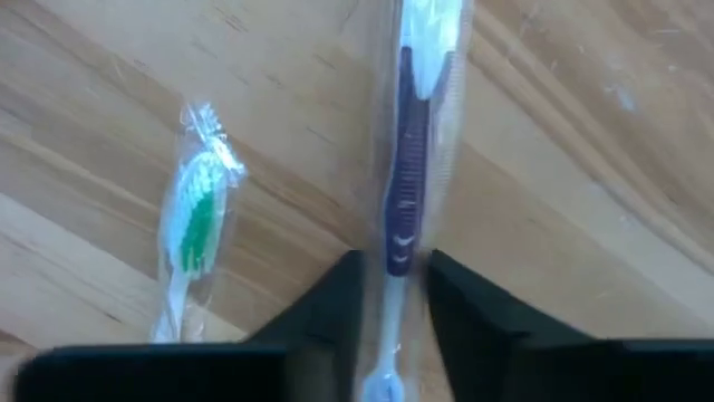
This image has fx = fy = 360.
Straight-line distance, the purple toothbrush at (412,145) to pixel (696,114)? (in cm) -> approximately 7.4 centimeters
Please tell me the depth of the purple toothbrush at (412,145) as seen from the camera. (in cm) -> approximately 8.3 centimeters
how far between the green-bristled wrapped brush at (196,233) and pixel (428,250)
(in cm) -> approximately 6.1 centimeters
